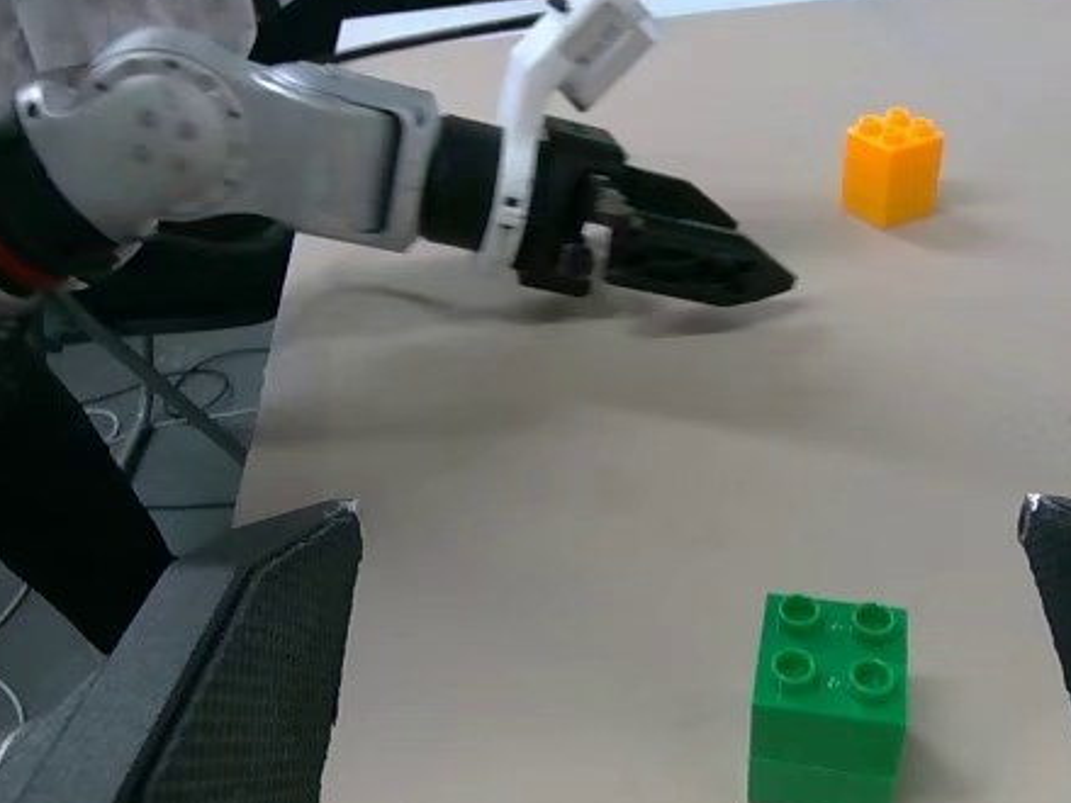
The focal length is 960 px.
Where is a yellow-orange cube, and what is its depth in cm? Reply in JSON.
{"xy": [892, 149], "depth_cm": 40.7}
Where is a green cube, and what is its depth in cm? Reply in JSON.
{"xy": [833, 655], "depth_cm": 20.3}
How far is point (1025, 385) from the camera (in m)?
0.321
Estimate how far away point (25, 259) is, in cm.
31.8
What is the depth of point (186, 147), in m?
0.308
